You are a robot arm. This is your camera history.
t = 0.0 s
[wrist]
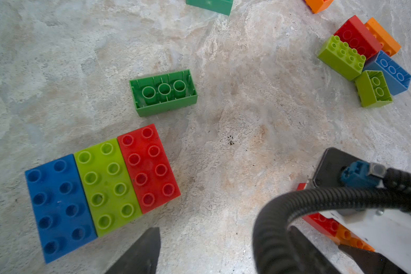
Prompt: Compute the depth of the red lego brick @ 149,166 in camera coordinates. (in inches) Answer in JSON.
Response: {"result_in": 5.7}

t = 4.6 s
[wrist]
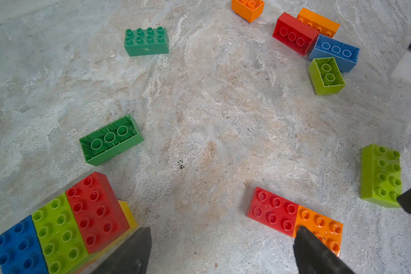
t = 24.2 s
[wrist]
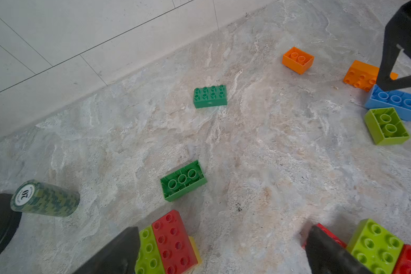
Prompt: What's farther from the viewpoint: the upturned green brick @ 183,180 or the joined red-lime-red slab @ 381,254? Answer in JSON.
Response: {"result": "upturned green brick"}

